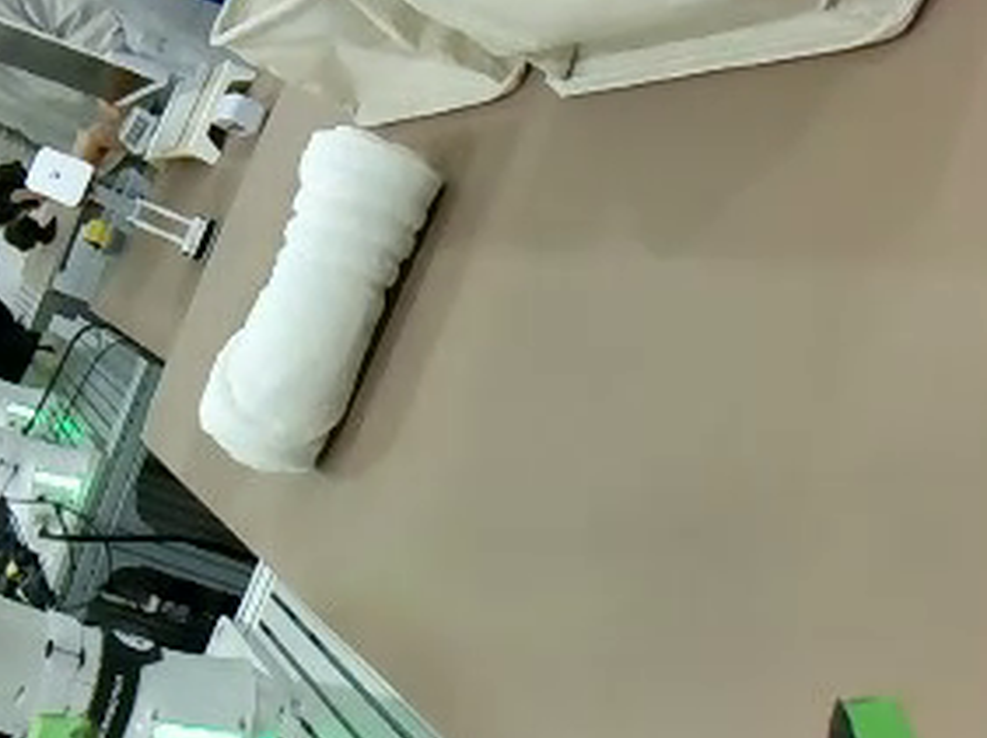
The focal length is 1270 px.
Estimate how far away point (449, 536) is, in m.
0.600
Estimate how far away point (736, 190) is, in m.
0.500
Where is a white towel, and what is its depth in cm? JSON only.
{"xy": [285, 375], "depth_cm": 73.1}
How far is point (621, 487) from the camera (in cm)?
49.4
